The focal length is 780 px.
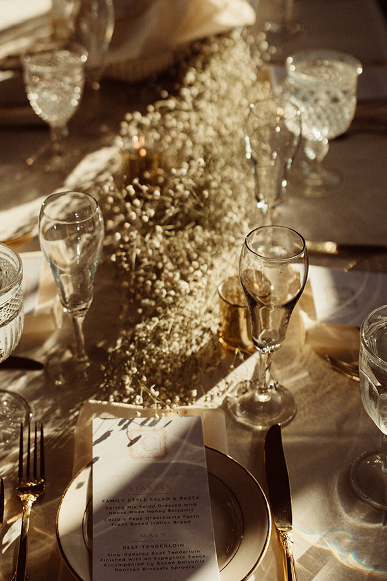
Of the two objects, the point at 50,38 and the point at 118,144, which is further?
the point at 50,38

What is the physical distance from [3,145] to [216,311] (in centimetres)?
73

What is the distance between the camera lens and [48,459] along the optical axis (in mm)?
1046

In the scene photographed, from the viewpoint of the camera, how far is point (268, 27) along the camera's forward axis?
2.14 metres

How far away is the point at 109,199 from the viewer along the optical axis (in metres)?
1.36

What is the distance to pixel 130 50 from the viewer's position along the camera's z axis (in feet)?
5.90

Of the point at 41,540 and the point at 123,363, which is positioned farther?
the point at 123,363

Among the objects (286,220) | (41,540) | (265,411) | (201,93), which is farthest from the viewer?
(201,93)

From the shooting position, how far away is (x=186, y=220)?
1.41 meters

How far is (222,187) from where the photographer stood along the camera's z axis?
1.44 meters

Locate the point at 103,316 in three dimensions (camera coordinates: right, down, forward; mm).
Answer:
(-146, 42, 1263)

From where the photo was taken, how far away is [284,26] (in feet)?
7.08

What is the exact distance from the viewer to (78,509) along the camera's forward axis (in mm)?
926

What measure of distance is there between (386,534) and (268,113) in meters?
0.78

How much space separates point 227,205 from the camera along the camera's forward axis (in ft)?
4.71

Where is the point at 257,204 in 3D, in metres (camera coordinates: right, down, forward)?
(0.12, -0.16, 1.46)

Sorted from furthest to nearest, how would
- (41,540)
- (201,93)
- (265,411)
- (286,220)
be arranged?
1. (201,93)
2. (286,220)
3. (265,411)
4. (41,540)

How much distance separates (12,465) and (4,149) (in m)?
0.86

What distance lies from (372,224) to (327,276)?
0.89ft

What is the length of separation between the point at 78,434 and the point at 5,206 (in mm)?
646

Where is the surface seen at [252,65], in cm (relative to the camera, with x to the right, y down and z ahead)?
(14, -53, 182)

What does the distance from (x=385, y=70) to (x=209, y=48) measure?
43cm
